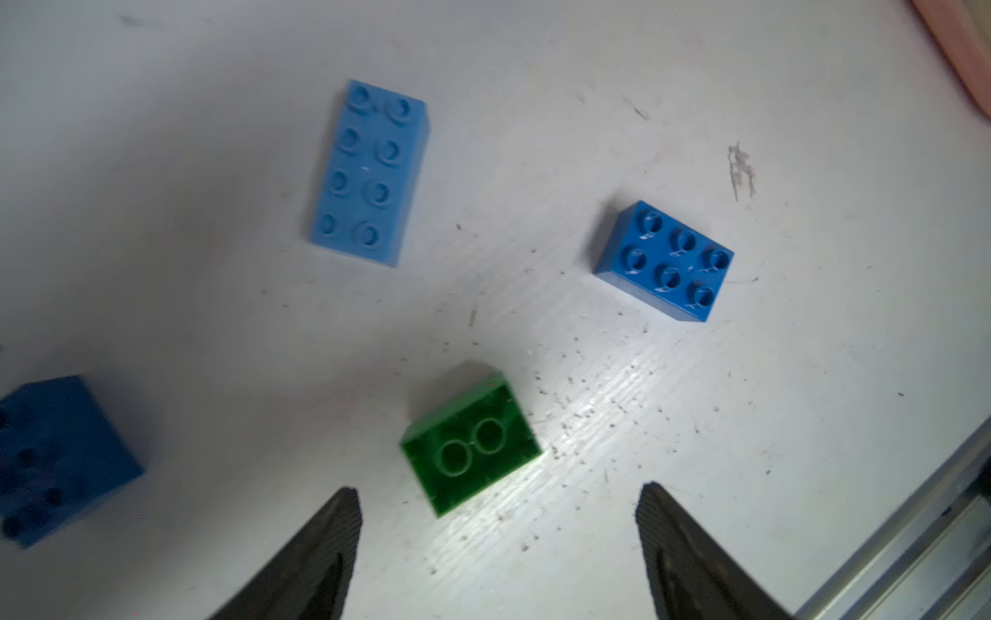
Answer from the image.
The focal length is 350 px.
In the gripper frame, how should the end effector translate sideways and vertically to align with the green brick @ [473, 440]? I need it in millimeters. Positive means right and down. -8, 21
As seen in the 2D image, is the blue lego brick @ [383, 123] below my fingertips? no
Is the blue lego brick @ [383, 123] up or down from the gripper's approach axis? up
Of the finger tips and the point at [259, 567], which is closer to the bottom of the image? the point at [259, 567]
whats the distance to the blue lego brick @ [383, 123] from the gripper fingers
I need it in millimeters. 135
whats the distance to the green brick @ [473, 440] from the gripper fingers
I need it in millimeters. 45
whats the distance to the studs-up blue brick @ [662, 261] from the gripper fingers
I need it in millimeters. 111
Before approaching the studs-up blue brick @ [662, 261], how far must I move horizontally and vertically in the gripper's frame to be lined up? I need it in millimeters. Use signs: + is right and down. 72, -36
